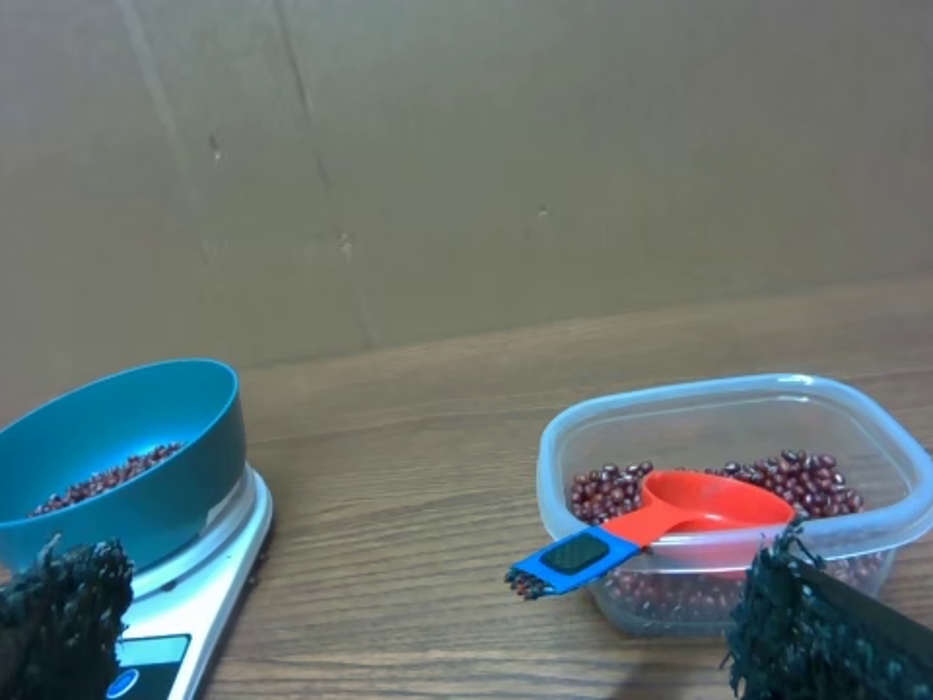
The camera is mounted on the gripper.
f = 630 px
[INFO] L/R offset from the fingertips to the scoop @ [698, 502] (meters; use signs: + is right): 0.12
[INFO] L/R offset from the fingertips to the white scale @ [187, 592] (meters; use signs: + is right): -0.14
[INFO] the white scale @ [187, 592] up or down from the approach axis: down
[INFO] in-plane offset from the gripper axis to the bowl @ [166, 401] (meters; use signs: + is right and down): [-0.20, 0.15]
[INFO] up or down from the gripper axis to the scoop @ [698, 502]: down
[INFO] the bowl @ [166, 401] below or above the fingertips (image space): above
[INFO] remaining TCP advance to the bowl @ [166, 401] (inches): 12
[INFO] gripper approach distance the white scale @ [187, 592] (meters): 0.19
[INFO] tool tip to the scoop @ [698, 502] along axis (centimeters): 16
